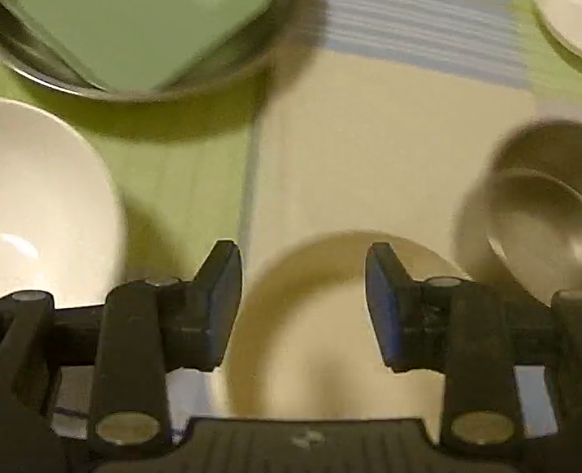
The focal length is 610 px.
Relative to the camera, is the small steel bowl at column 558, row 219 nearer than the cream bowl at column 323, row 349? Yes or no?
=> no
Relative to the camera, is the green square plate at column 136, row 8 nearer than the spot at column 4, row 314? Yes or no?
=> no
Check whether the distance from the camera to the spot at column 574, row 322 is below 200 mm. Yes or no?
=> yes
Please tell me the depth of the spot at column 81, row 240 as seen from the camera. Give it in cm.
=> about 24.2 cm
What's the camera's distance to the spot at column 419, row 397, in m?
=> about 0.273 m
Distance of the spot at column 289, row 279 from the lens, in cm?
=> about 26.0 cm
